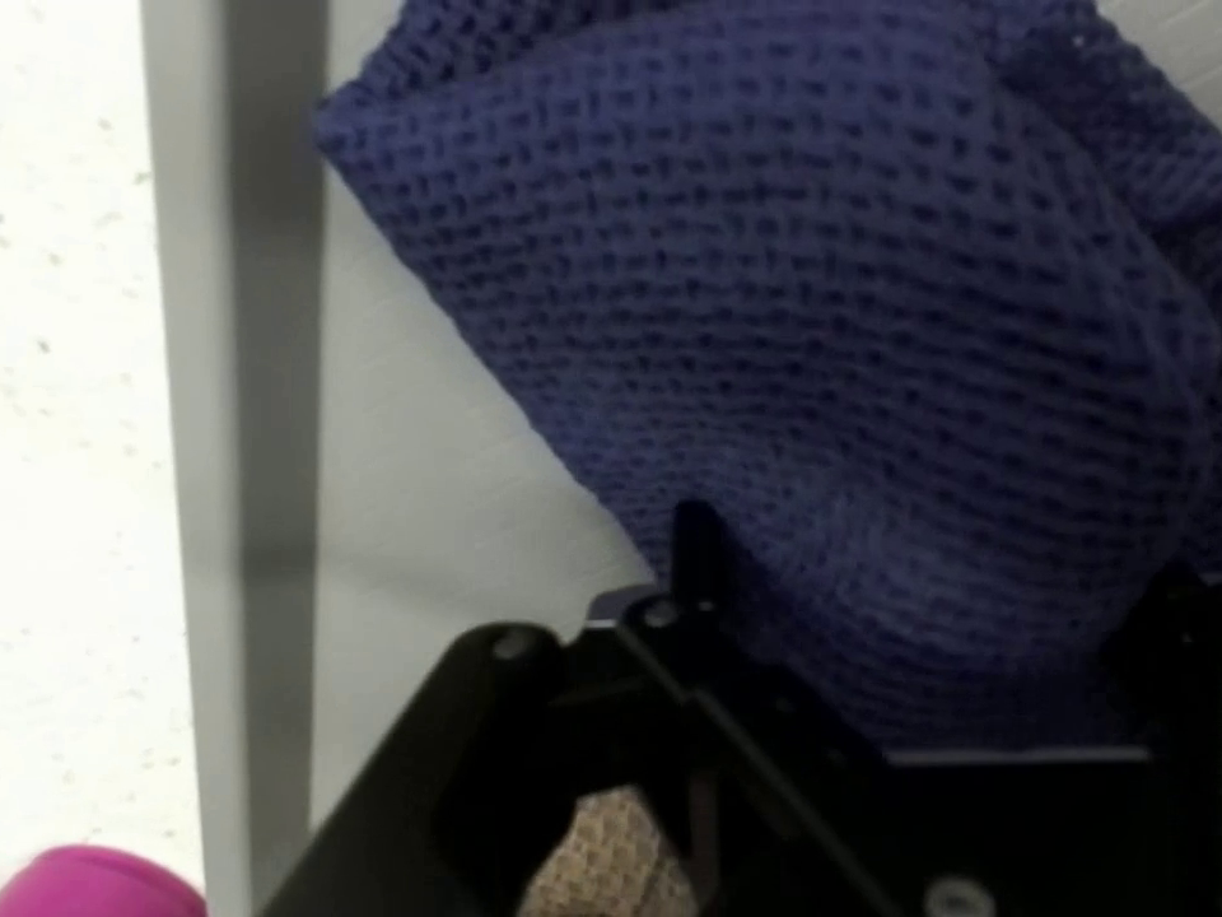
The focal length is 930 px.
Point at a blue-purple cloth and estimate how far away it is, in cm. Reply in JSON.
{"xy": [880, 284], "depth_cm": 11.6}
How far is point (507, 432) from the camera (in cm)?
17.7
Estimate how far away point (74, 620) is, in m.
0.215
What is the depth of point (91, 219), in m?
0.164
